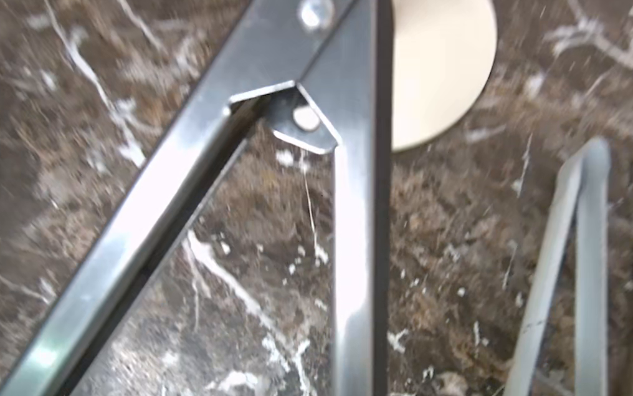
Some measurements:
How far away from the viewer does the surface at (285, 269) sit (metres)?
about 0.223 m
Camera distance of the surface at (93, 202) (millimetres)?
about 252 mm
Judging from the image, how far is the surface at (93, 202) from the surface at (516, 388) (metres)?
about 0.241 m
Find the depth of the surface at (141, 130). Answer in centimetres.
about 26.3 cm
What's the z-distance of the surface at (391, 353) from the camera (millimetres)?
about 201 mm
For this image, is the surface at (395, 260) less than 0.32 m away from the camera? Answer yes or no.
yes
